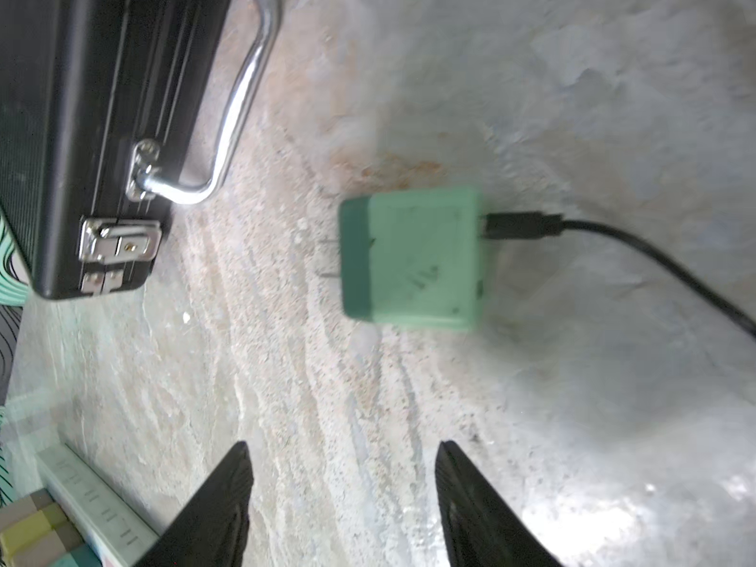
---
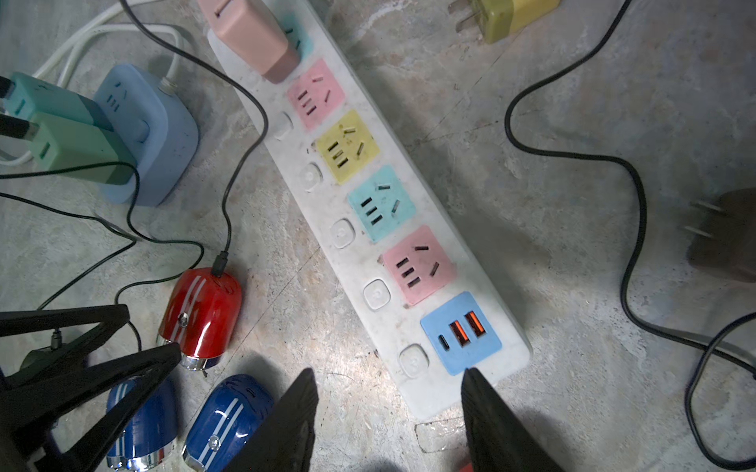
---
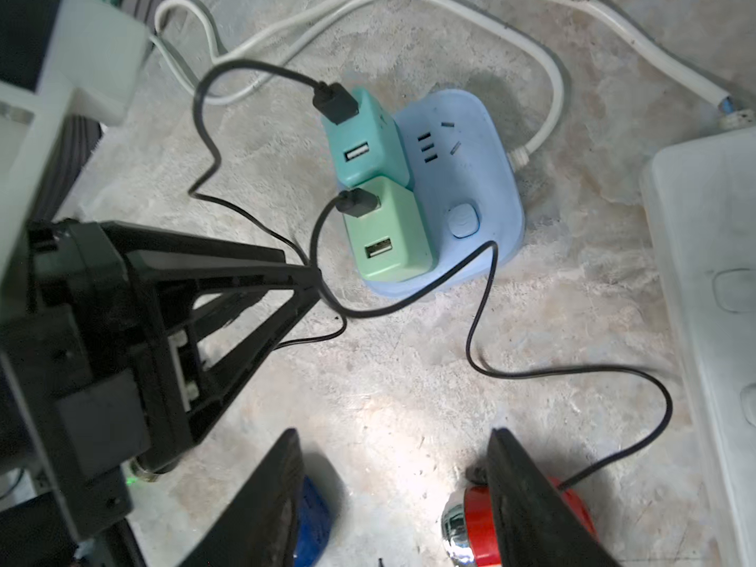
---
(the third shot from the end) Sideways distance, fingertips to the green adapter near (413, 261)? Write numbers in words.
Right two centimetres.
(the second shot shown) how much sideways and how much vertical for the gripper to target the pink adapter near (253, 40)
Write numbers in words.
Left eight centimetres; up eleven centimetres.
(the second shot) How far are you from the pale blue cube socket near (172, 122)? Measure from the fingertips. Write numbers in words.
Twenty-five centimetres.
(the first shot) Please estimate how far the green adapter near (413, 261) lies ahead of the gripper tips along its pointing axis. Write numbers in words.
Three centimetres.
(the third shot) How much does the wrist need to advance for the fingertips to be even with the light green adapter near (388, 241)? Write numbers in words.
Eight centimetres.
